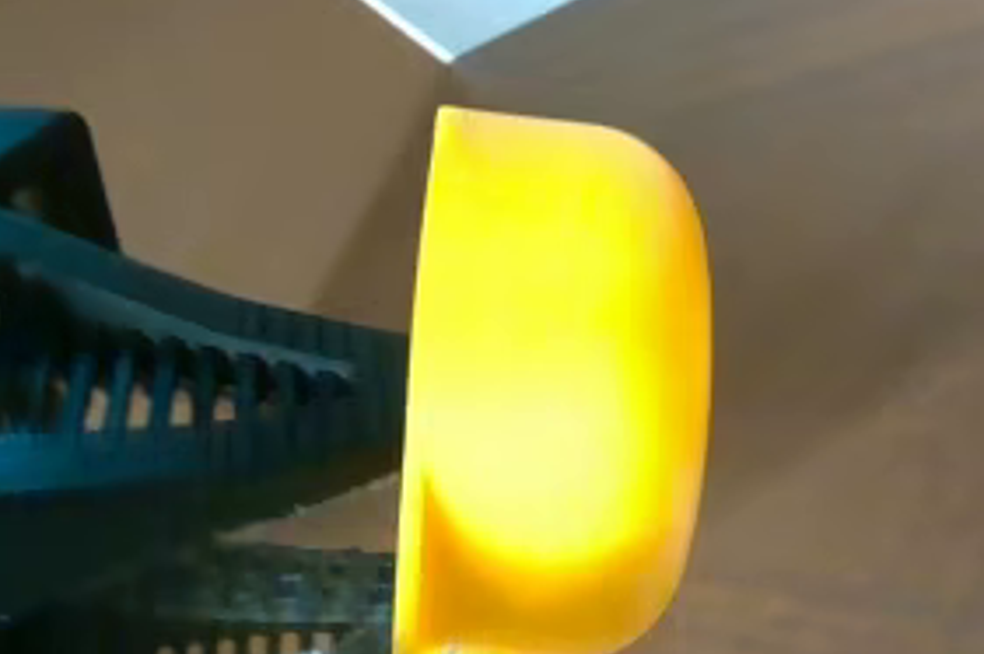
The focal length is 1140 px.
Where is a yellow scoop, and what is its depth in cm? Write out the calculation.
Position in the image: (555, 424)
Opposite edges: (410, 402), (707, 426)
Apparent size = √((707 − 410)² + (426 − 402)²) = 298 px
Real size ≈ 2.9 cm
Depth = focal length × real size / apparent size = 1140 × 2.9 / 298 = 11.1 cm
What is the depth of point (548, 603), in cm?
10.3
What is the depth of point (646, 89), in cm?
64.5
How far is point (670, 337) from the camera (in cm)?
10.6
